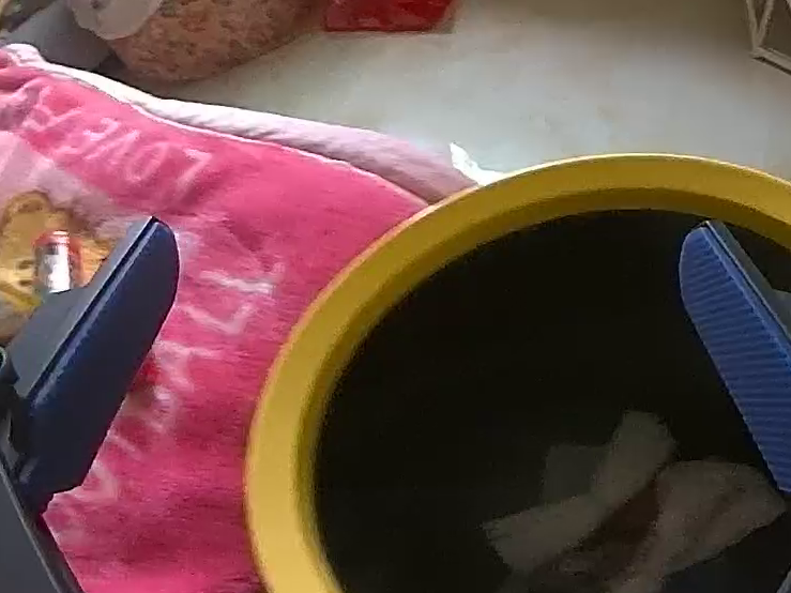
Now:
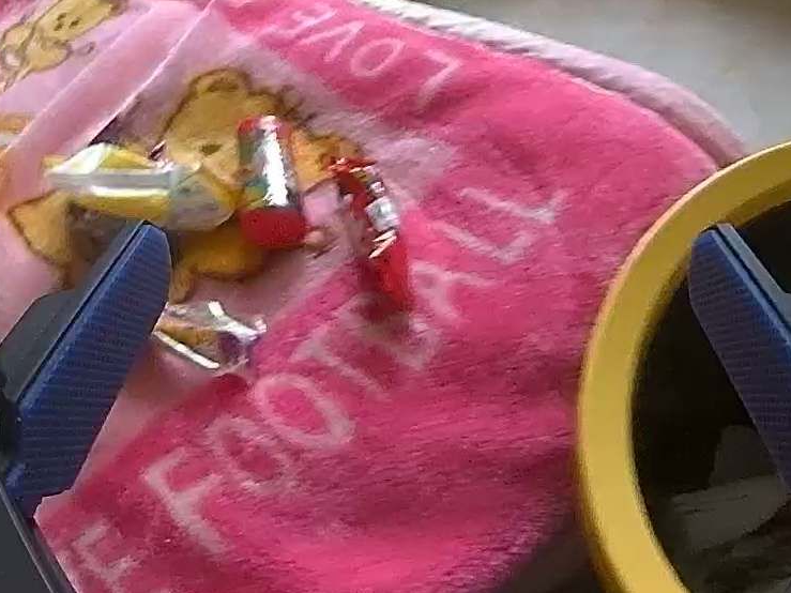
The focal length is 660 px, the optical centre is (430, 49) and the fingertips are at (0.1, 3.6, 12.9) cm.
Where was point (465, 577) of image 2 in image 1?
out of view
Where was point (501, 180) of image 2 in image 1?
[233, 260]
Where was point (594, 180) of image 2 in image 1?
[307, 249]
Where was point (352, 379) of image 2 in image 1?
[117, 444]
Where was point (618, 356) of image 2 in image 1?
[283, 423]
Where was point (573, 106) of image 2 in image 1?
[295, 182]
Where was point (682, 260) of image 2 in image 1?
[349, 326]
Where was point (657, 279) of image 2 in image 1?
[322, 348]
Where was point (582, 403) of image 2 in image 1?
[251, 466]
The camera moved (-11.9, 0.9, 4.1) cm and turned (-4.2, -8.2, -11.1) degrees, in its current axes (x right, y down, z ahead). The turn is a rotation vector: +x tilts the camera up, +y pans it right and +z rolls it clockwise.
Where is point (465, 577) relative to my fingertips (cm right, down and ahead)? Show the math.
Same point in image 1: out of view, so can't triangulate
Estimated depth ≈ 18.4 cm
Right of the camera ≈ 1.3 cm
Down from the camera ≈ 19.4 cm
From the fingertips = (right, down, depth) - fingertips = (1.3, 19.4, 18.4) - (0.1, 3.6, 12.9) = (1.2, 15.8, 5.5) cm
If I closed now, would that point be between the fingertips? no
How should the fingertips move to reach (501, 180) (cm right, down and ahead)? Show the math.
Same point in image 1: (233, 260)
Lens distortion: too large to triangulate
Estimated depth ≈ 33.8 cm
Right of the camera = (x - centre x) * depth / focal length = (501 - 430) * 33.8 / 660 = 3.6 cm
Down from the camera = (y - centre y) * depth / focal length = (180 - 49) * 33.8 / 660 = 6.7 cm
From the fingertips = (right, down, depth) - fingertips = (3.6, 6.7, 33.8) - (0.1, 3.6, 12.9) = (3.5, 3.1, 20.9) cm
If I closed now, would that point be between the fingertips? no
